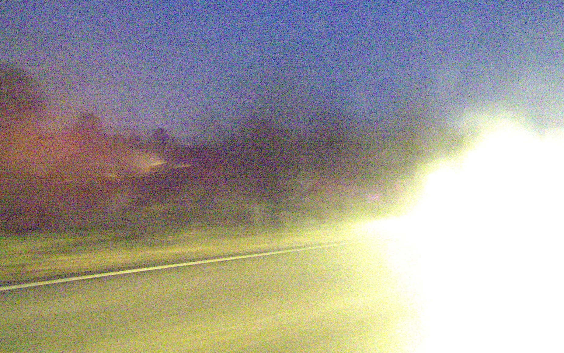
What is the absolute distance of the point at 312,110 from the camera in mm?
11743

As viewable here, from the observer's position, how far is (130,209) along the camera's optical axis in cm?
789

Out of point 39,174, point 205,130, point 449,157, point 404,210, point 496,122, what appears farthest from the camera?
point 496,122

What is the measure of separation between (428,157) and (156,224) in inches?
523

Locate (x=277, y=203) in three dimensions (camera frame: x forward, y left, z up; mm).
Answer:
(10314, 152, -900)

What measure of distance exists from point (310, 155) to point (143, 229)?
20.8ft

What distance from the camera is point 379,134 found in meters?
13.1

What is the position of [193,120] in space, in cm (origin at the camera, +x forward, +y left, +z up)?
(951, 279, 172)

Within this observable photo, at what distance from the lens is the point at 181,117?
30.0 feet

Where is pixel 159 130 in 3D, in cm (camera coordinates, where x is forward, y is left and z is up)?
(859, 350, 126)

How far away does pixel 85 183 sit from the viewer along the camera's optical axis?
8.40 meters

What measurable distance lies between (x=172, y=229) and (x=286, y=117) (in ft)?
18.3

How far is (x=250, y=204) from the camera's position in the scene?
966 centimetres

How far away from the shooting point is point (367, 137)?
13.0 meters

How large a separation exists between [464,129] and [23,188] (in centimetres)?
2024

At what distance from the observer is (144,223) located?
7.63m

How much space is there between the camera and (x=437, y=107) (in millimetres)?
15478

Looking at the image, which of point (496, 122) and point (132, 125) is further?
point (496, 122)

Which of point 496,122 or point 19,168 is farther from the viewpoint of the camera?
point 496,122

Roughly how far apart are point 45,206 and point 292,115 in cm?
778

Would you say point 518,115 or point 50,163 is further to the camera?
point 518,115

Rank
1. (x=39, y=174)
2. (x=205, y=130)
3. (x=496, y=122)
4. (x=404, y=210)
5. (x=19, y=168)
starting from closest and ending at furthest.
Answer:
(x=39, y=174) → (x=19, y=168) → (x=205, y=130) → (x=404, y=210) → (x=496, y=122)

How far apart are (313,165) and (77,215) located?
761 cm
